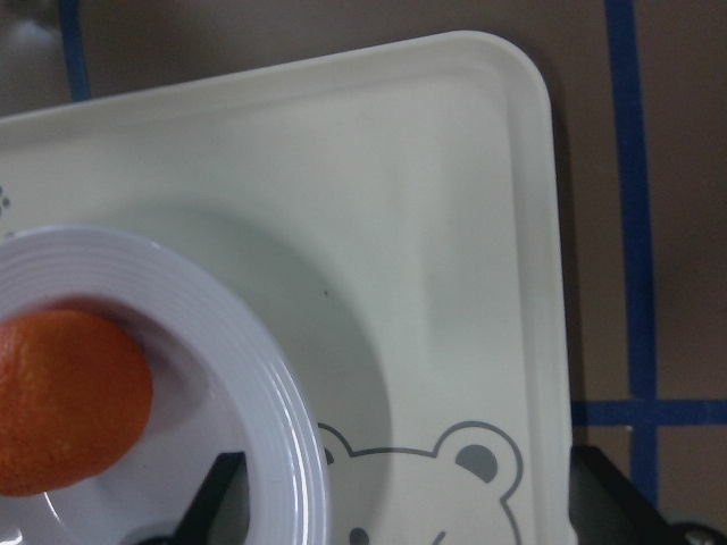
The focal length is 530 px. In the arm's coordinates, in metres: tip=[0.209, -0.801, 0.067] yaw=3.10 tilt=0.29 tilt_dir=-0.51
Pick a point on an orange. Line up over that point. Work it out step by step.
Orange: pixel (74, 374)
Where the gripper would land: (432, 419)
Error right in the picture ≈ -0.125 m
Error up in the picture ≈ 0.025 m
Picture right, in the arm's axes = (cos(yaw), sin(yaw)) = (cos(3.10), sin(3.10)) = (-0.999, 0.042)
Picture up, in the arm's axes = (-sin(yaw), cos(yaw)) = (-0.042, -0.999)
Move = error right * picture right + error up * picture up = -0.125 * (-0.999, 0.042) + 0.025 * (-0.042, -0.999) = (0.124, -0.030) m
Goal = tip + move = (0.209, -0.801) + (0.124, -0.030) = (0.333, -0.831) m
Length of the move = sqrt(0.124^2 + (-0.030)^2) = 0.128 m
Lined up before the move (within 0.02 m)? 0.128 >= 0.02, so no
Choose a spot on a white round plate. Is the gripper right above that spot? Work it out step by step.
White round plate: pixel (138, 286)
Where the gripper would land: (432, 419)
Error right in the picture ≈ -0.113 m
Error up in the picture ≈ 0.057 m
Picture right, in the arm's axes = (cos(yaw), sin(yaw)) = (cos(3.10), sin(3.10)) = (-0.999, 0.042)
Picture up, in the arm's axes = (-sin(yaw), cos(yaw)) = (-0.042, -0.999)
Move = error right * picture right + error up * picture up = -0.113 * (-0.999, 0.042) + 0.057 * (-0.042, -0.999) = (0.110, -0.062) m
Goal = tip + move = (0.209, -0.801) + (0.110, -0.062) = (0.319, -0.863) m
Length of the move = sqrt(0.110^2 + (-0.062)^2) = 0.126 m
Lined up (within 0.02 m)? 0.126 >= 0.02, so no
